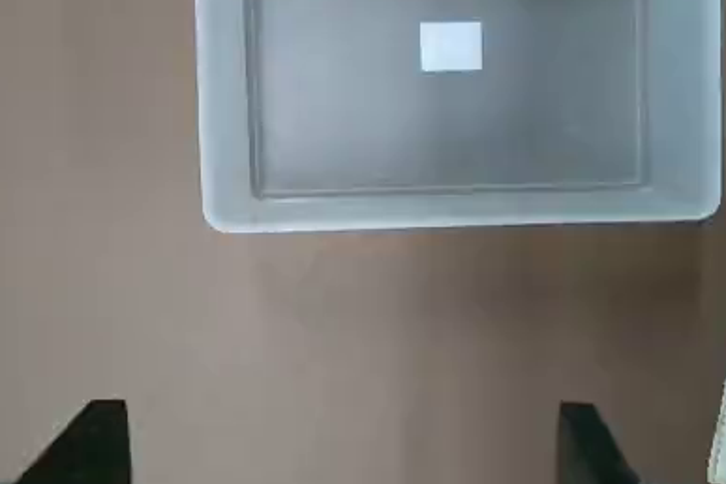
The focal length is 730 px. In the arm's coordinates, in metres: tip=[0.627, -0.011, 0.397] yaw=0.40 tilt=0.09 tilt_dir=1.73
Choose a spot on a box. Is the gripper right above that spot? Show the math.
Box: at (218, 36)
Spot straight below the gripper: (372, 224)
Error right in the image ~ -0.098 m
Error up in the image ~ 0.130 m
Image right, in the arm's axes = (cos(yaw), sin(yaw)) = (cos(0.40), sin(0.40)) = (0.921, 0.389)
Image up, in the arm's axes = (-sin(yaw), cos(yaw)) = (-0.389, 0.921)
Move = error right * image right + error up * image up = -0.098 * (0.921, 0.389) + 0.130 * (-0.389, 0.921) = (-0.141, 0.082) m
Goal = tip + move = (0.627, -0.011) + (-0.141, 0.082) = (0.486, 0.071) m
Distance to move = sqrt((-0.141)**2 + 0.082**2) = 0.163 m
Lined up (within 0.02 m)? 0.163 >= 0.02, so no
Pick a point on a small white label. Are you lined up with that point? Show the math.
Small white label: at (453, 49)
Spot straight below the gripper: (372, 224)
Error right in the image ~ 0.061 m
Error up in the image ~ 0.132 m
Image right, in the arm's axes = (cos(yaw), sin(yaw)) = (cos(0.40), sin(0.40)) = (0.921, 0.389)
Image up, in the arm's axes = (-sin(yaw), cos(yaw)) = (-0.389, 0.921)
Move = error right * image right + error up * image up = 0.061 * (0.921, 0.389) + 0.132 * (-0.389, 0.921) = (0.005, 0.145) m
Goal = tip + move = (0.627, -0.011) + (0.005, 0.145) = (0.632, 0.134) m
Distance to move = sqrt(0.005**2 + 0.145**2) = 0.145 m
Lined up (within 0.02 m)? 0.145 >= 0.02, so no
